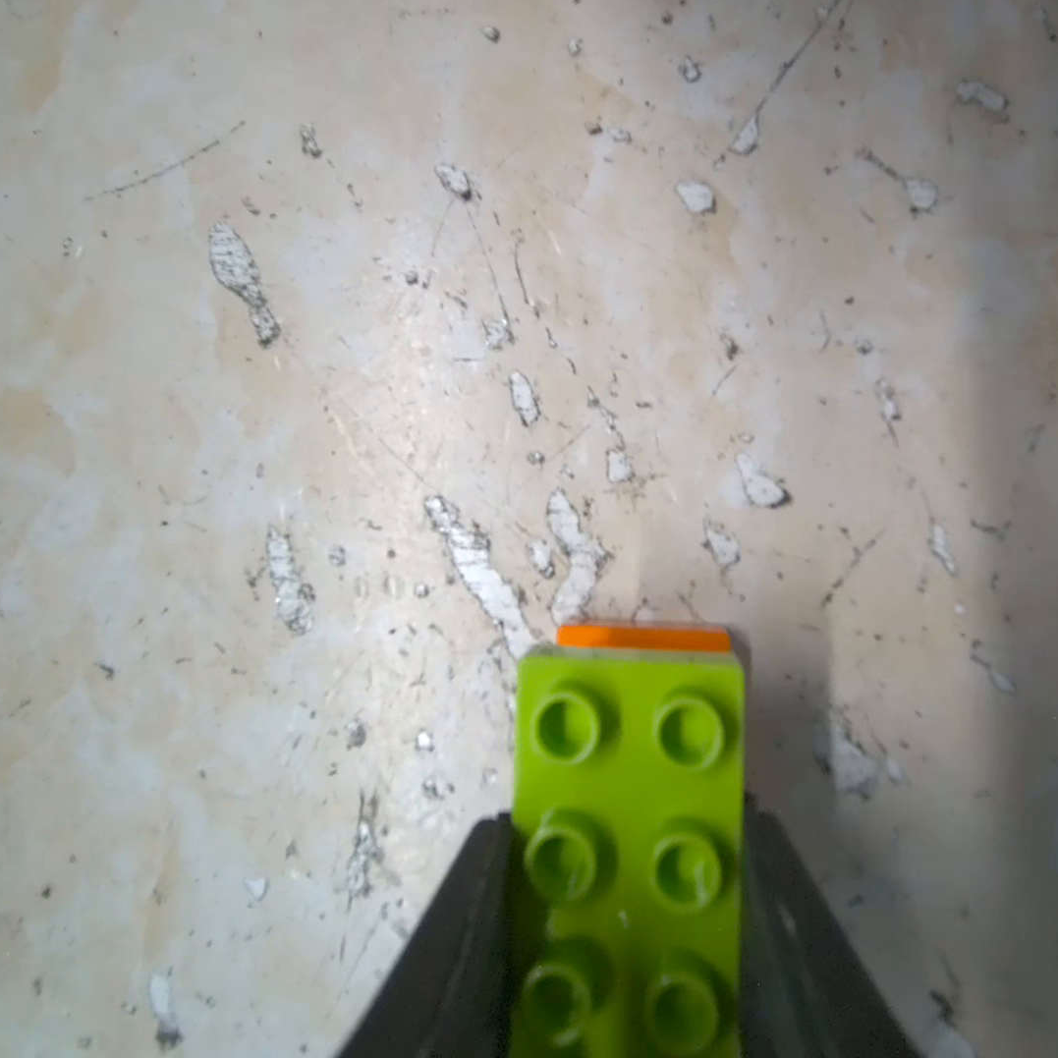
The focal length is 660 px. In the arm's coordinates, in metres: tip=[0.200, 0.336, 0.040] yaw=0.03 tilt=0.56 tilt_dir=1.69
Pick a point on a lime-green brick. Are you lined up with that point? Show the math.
Lime-green brick: pixel (627, 721)
Spot straight below the gripper: (606, 855)
Gap right in the picture ≈ 0.004 m
Gap up in the picture ≈ 0.021 m
Picture right, in the arm's axes = (cos(yaw), sin(yaw)) = (cos(0.03), sin(0.03)) = (1.000, 0.030)
Picture up, in the arm's axes = (-sin(yaw), cos(yaw)) = (-0.030, 1.000)
Move = gap right * picture right + gap up * picture up = 0.004 * (1.000, 0.030) + 0.021 * (-0.030, 1.000) = (0.003, 0.021) m
Goal = tip + move = (0.200, 0.336) + (0.003, 0.021) = (0.203, 0.357) m
Distance to move = sqrt(0.003^2 + 0.021^2) = 0.021 m
Lined up (within 0.02 m)? 0.021 >= 0.02, so no
